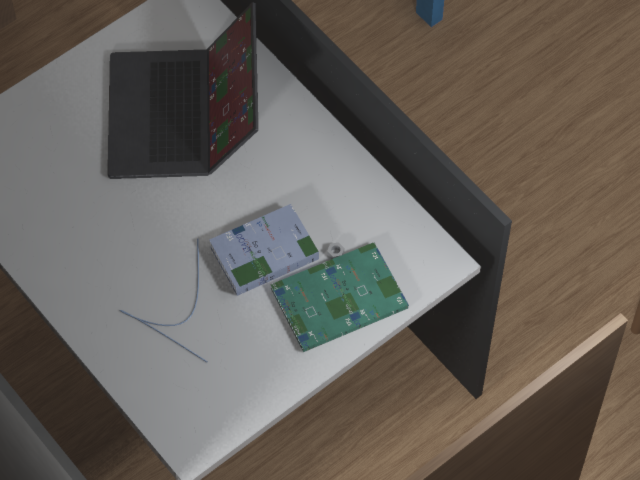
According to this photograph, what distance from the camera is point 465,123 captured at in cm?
506.5

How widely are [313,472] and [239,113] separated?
98.5 centimetres

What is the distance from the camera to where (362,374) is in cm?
470.3

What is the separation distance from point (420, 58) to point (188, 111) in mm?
1132

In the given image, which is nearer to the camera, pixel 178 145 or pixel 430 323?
pixel 178 145

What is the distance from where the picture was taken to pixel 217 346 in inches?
155.06

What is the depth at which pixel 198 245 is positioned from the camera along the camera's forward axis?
4054 mm

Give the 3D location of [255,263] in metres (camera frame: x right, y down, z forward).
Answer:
(-0.136, 0.049, 3.998)

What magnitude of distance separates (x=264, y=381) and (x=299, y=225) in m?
0.359

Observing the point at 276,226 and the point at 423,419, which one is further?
the point at 423,419

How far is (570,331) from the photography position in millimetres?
4760

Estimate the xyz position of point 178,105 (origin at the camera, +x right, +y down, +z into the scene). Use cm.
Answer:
(-31.4, -29.8, 421.6)

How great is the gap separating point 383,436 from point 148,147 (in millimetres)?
975

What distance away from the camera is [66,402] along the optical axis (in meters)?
4.667

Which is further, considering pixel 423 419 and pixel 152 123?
pixel 423 419

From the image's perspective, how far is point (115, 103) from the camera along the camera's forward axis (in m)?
4.220

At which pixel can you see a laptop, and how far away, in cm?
[183, 105], 421.8 cm

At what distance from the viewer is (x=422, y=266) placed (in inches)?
158.68
